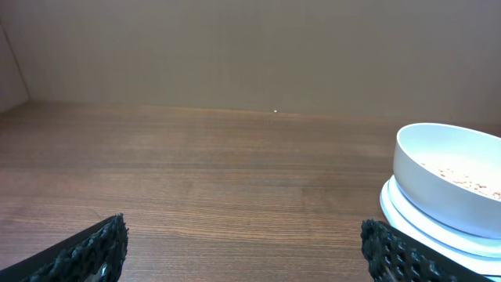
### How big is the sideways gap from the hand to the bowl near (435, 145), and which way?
Right 26.6 centimeters.

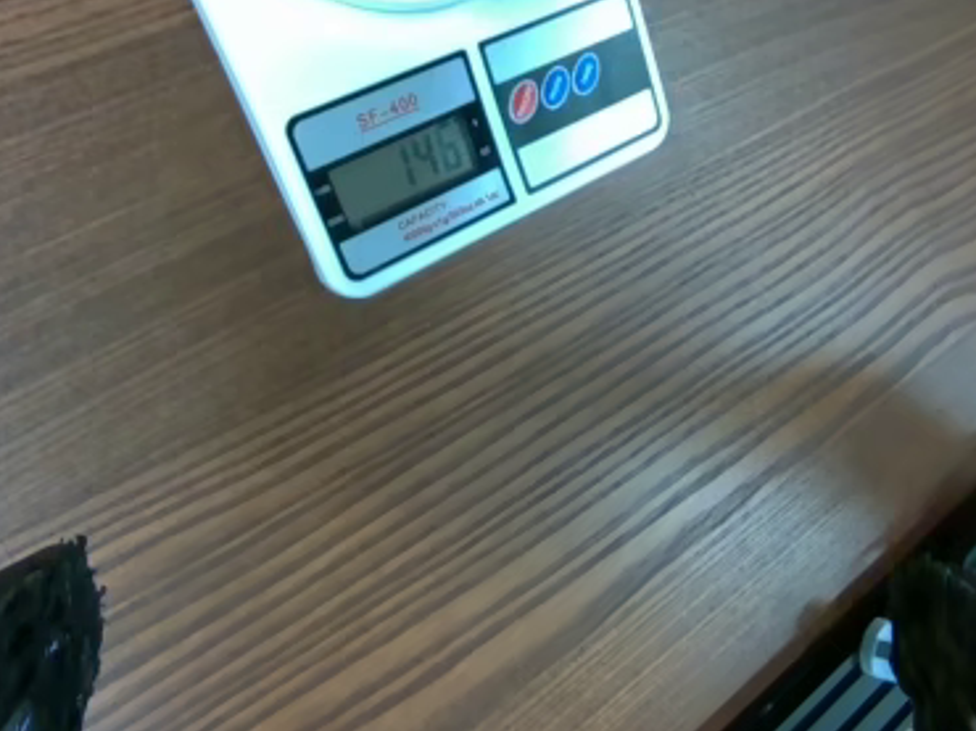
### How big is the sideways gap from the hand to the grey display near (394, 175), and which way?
Left 3.9 centimeters.

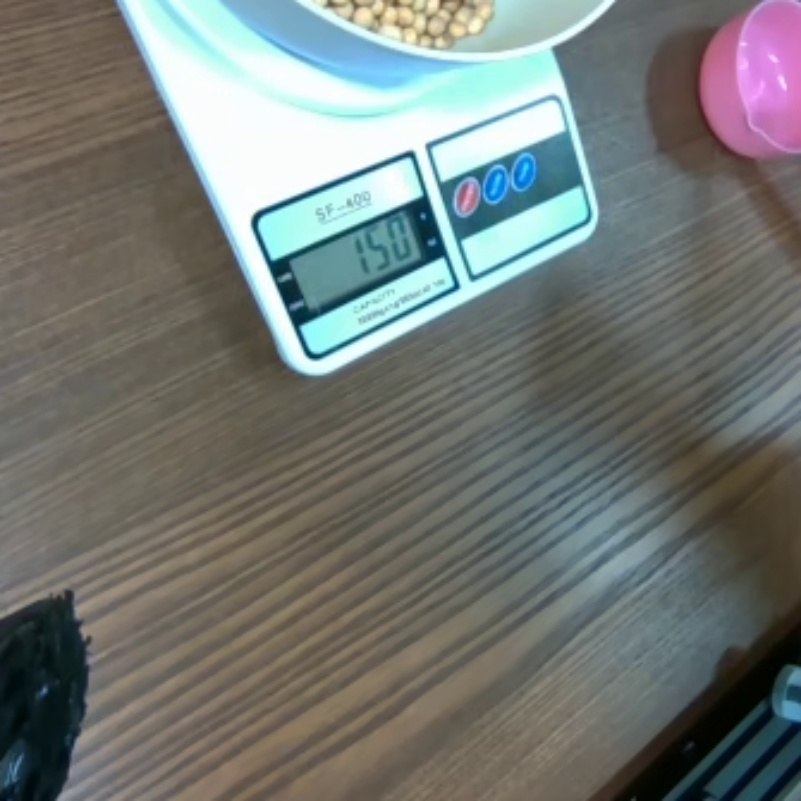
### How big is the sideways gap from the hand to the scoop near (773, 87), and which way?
Right 15.7 centimeters.

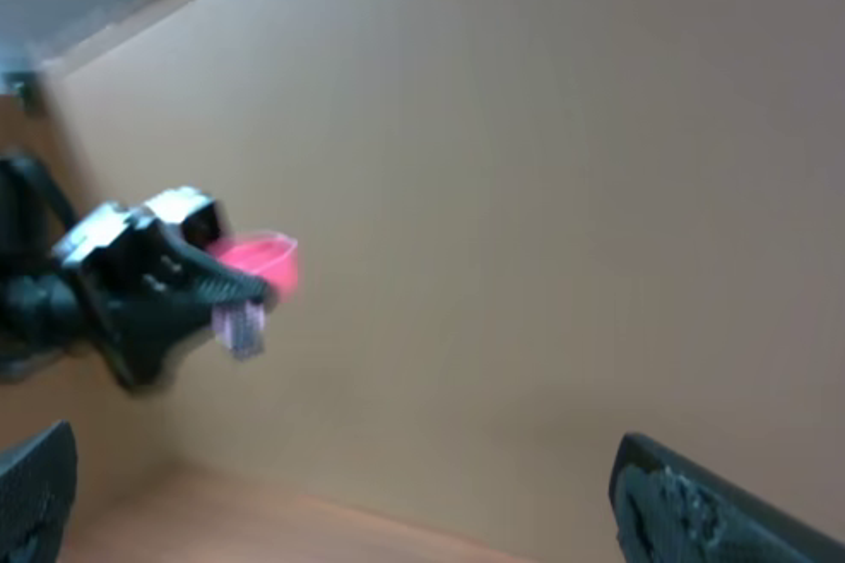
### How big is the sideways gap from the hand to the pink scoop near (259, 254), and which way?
Left 6.6 centimeters.

